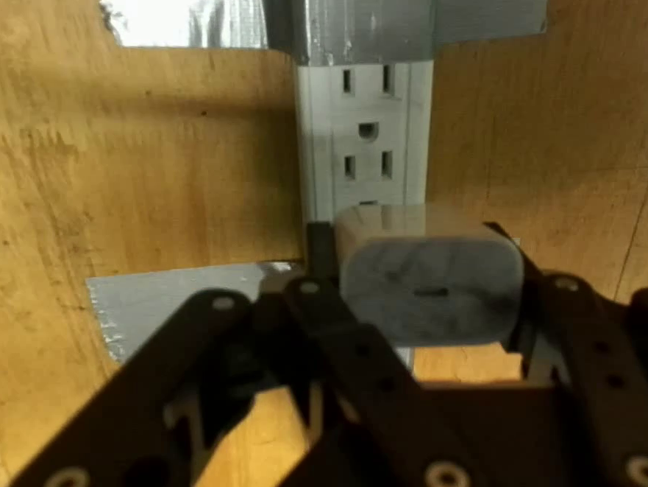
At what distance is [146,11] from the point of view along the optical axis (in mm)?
177

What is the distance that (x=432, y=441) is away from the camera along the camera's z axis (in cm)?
7.2

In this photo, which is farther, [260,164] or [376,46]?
[260,164]

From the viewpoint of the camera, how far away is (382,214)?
0.16 m

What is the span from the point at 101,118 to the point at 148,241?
0.168ft

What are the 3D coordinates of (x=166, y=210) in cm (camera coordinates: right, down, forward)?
(-6.2, -1.3, 21.2)

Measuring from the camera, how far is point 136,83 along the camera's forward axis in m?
0.19

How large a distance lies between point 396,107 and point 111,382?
0.12m

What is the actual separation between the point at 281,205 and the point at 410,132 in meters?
0.06

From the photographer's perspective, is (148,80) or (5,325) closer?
(148,80)

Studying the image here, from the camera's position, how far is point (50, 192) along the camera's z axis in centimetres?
20.3

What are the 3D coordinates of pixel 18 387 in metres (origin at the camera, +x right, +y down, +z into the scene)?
(-0.140, 0.066, 0.246)

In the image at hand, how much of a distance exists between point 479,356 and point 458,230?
0.517 feet

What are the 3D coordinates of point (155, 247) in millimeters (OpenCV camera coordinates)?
(-69, 2, 219)

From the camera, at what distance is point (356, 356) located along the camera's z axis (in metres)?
0.09

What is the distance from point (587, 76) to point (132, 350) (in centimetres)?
22.0

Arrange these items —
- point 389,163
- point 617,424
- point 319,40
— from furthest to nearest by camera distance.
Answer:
point 389,163 > point 319,40 > point 617,424

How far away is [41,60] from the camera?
0.18 metres

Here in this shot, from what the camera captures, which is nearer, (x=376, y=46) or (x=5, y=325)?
(x=376, y=46)

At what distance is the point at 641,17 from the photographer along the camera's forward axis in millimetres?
199

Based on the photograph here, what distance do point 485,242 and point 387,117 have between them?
0.07 meters

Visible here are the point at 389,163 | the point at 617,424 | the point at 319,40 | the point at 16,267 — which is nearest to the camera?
the point at 617,424

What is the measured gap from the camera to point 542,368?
4.28 inches
